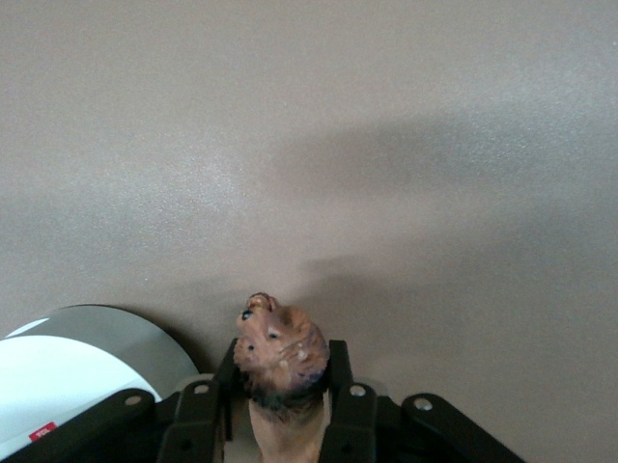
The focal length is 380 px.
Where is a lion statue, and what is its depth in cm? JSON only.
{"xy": [280, 351], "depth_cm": 12.5}
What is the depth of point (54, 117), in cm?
17.5
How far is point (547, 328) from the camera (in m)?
0.186
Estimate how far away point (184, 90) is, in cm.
17.2
